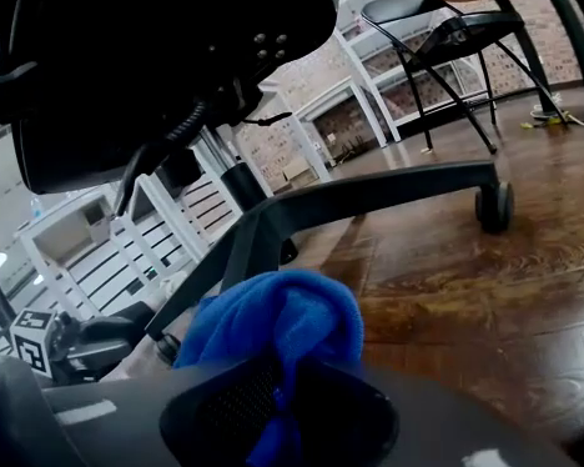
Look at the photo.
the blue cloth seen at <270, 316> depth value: 98 mm
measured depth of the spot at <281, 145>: 2841 mm
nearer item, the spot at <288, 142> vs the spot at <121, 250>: the spot at <121, 250>
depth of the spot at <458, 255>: 204 mm
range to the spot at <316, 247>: 463 mm
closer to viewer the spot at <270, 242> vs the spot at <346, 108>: the spot at <270, 242>
